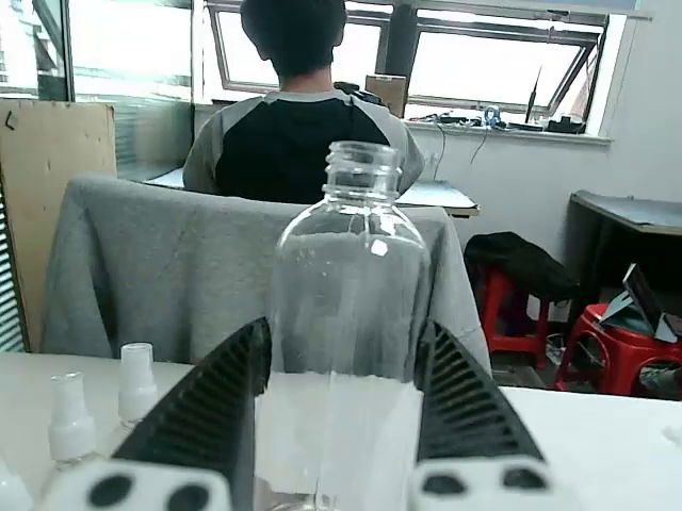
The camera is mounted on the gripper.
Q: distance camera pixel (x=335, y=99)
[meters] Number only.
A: 0.879
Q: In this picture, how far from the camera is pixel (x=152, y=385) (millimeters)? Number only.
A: 320
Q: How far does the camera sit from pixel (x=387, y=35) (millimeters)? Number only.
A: 2351
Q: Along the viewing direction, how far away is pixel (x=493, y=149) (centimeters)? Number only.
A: 247.2
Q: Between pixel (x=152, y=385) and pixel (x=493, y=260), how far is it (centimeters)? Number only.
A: 194.5
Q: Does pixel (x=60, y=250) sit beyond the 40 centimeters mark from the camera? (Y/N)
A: Y.
